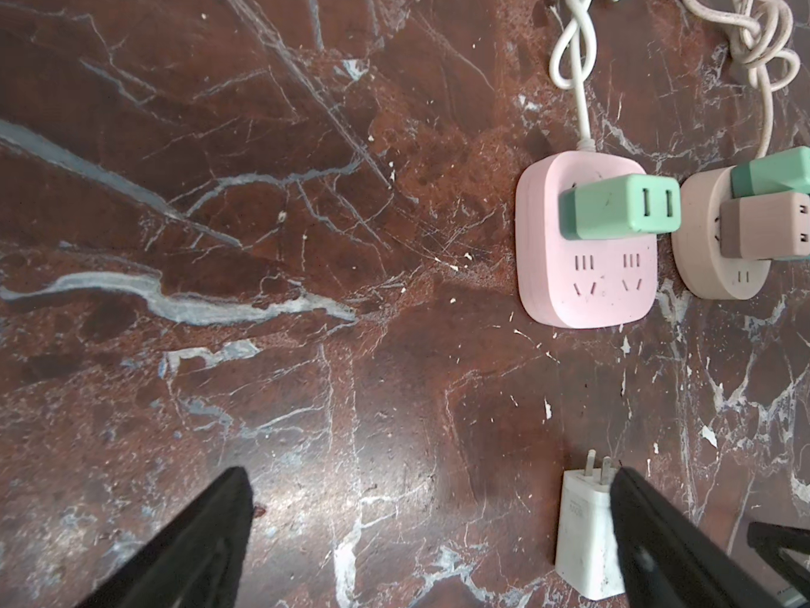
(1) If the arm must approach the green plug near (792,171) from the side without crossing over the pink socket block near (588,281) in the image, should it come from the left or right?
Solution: right
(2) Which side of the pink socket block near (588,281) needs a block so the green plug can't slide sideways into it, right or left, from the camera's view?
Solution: right
